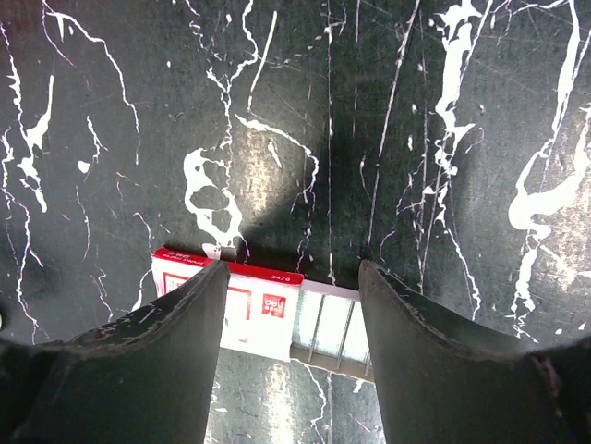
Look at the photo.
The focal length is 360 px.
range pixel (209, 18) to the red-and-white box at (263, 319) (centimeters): 12.2
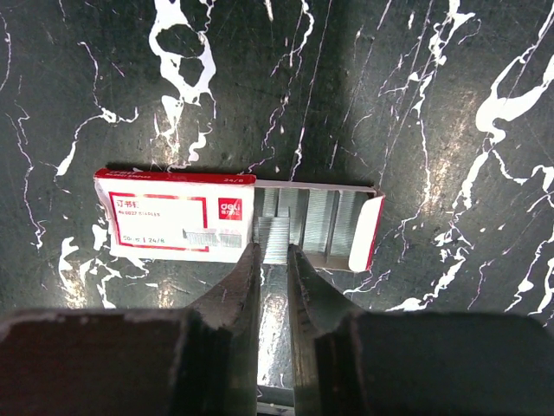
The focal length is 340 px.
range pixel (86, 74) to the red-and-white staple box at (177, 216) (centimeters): 6.6
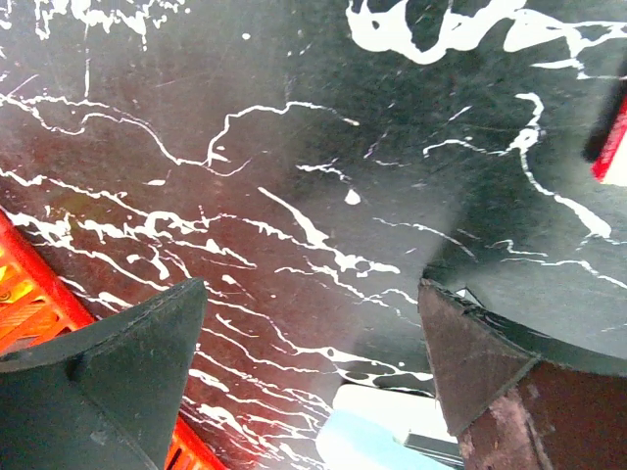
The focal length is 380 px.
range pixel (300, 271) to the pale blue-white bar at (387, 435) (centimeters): 8.8
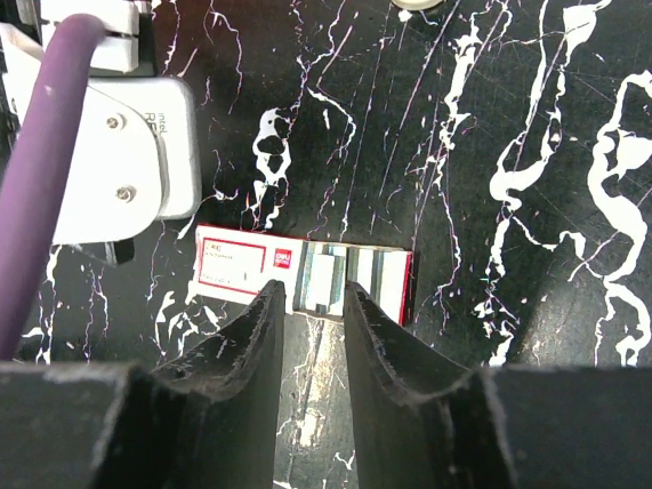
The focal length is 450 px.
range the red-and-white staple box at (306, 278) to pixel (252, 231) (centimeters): 4.4
